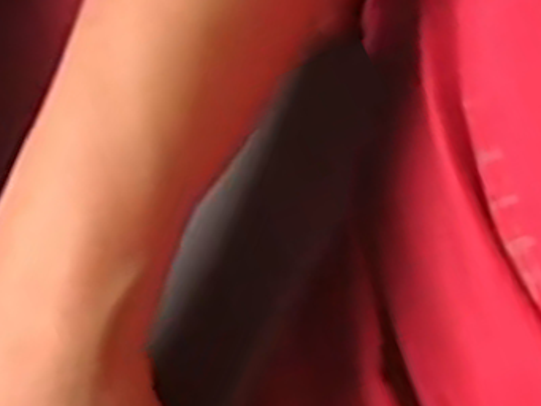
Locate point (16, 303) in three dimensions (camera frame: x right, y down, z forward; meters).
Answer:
(-0.059, 0.023, 0.284)

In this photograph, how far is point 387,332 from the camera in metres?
0.338

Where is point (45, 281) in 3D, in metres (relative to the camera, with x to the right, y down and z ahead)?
(-0.051, 0.018, 0.280)

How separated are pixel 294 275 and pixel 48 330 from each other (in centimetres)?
8.4

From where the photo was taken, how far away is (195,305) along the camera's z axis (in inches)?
13.39

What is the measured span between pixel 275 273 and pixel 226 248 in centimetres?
1.6

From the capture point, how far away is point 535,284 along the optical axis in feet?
0.948

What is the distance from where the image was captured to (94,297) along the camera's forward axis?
27.7 centimetres

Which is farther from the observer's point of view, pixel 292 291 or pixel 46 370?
pixel 292 291

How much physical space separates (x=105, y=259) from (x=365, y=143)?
0.302 feet

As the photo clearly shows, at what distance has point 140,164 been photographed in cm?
28.6

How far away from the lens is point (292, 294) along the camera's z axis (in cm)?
33.8

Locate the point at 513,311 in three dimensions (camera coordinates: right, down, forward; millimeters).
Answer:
(58, 26, 299)

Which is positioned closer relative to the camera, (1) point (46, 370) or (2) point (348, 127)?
(1) point (46, 370)

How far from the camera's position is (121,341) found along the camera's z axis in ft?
0.923

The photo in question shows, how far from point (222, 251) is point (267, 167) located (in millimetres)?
27

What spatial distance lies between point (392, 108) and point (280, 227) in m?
0.045

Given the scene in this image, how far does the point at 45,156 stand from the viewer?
29.2cm

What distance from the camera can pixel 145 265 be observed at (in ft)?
0.928

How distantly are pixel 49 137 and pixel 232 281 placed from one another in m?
0.073
